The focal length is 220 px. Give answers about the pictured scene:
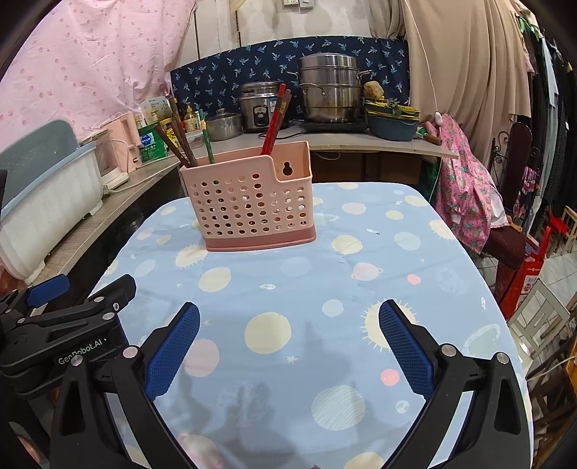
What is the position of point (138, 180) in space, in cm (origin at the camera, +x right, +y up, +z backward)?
(-48.2, 19.6, -57.5)

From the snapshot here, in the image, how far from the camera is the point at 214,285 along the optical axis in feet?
0.976

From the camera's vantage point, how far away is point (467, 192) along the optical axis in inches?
28.10

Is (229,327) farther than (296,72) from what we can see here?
No

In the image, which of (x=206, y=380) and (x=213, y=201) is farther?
(x=213, y=201)

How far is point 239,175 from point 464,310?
0.344 metres

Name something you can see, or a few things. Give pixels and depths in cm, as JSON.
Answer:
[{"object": "pink perforated utensil holder", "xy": [252, 207], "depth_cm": 31.2}]

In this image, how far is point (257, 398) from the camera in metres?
0.174

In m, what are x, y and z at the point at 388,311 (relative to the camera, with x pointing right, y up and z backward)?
(0.046, -0.032, -0.094)

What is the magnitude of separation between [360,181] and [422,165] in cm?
31.8

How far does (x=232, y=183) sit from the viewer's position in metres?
0.288

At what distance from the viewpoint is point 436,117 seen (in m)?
0.711

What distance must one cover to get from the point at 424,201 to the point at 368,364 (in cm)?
38.3

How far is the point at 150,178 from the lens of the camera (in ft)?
1.842

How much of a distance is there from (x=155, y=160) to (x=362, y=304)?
0.924 metres

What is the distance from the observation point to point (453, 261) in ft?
0.908

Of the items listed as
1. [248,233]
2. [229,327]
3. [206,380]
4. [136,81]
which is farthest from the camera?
[136,81]

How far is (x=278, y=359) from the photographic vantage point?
0.681 ft
